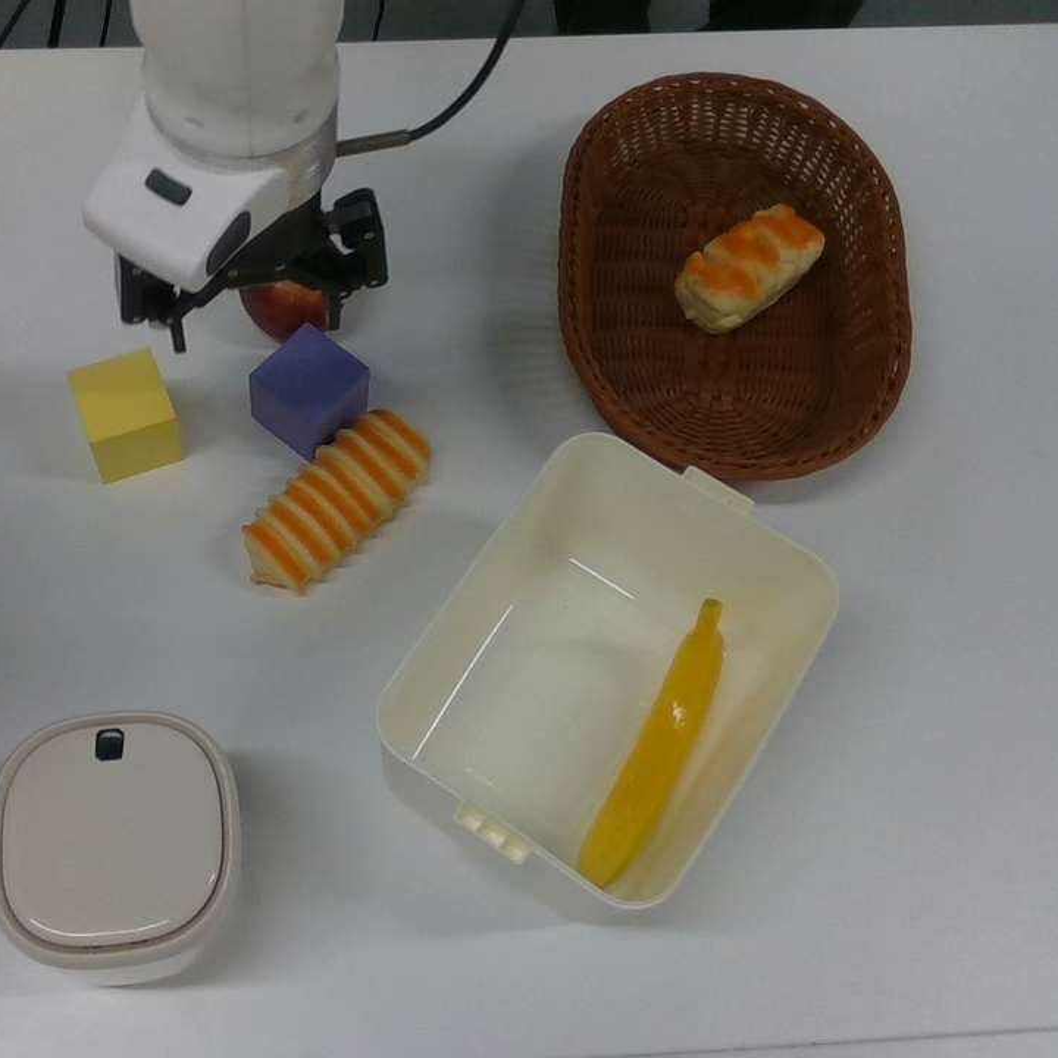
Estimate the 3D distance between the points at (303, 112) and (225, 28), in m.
0.070
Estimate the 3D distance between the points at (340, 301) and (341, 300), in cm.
0.7
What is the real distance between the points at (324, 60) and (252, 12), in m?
0.059
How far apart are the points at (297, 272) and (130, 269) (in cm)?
8.9
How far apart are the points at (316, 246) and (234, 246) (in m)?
0.114
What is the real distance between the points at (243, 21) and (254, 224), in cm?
11.6
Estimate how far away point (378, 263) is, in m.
0.722
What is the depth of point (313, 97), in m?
0.553
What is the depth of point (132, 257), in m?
0.582
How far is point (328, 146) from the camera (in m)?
0.592
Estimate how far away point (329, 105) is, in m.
0.568
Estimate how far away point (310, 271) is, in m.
0.707
